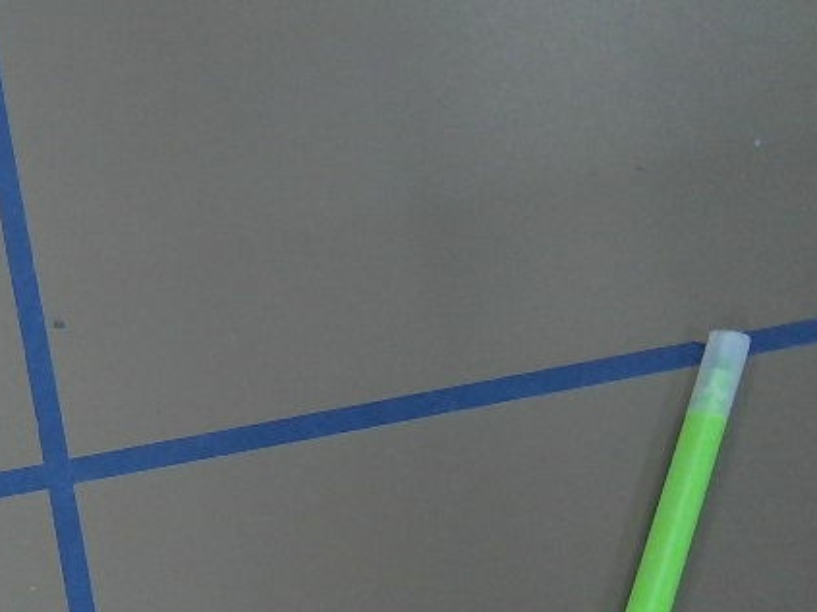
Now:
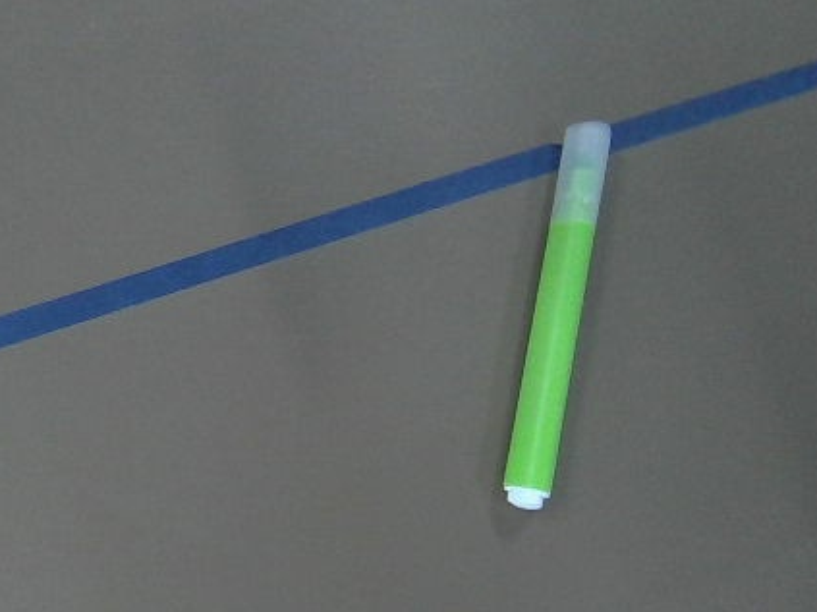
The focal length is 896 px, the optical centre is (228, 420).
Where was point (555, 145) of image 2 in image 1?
[699, 343]
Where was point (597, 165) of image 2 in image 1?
[735, 368]
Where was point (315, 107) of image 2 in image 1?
[497, 289]
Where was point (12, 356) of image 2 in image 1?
[222, 465]
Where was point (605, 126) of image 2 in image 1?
[745, 336]
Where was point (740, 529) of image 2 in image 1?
out of view
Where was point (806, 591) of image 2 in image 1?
out of view
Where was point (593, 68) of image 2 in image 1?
[742, 281]
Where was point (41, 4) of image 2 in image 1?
[283, 182]
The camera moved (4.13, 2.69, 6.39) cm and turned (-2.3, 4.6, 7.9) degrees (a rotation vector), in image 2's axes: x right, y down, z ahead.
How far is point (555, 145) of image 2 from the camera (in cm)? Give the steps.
In image 1: (699, 343)
Lens distortion: small
Without the rotation = (699, 343) rotated by (2.3, -4.6, -7.9) degrees = (596, 253)
Shift in y = 253 − 145 = 108 px
Pixels from centre = 253 − 420 = -167 px
Depth = (focal length × move down − pixels from centre × move ahead) / shift = (896 × 2.69 − (-167) × 6.39) / 108 = (2410.24 − (-1067.13)) / 108 = 3477.37 / 108 = 32.2 cm
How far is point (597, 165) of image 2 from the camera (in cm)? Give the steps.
In image 1: (735, 368)
Lens distortion: small
Without the rotation = (735, 368) rotated by (2.3, -4.6, -7.9) degrees = (632, 273)
Shift in y = 273 − 165 = 108 px
Pixels from centre = 273 − 420 = -147 px
Depth = (focal length × move down − pixels from centre × move ahead) / shift = (896 × 2.69 − (-147) × 6.39) / 108 = (2410.24 − (-939.33)) / 108 = 3349.57 / 108 = 31.0 cm
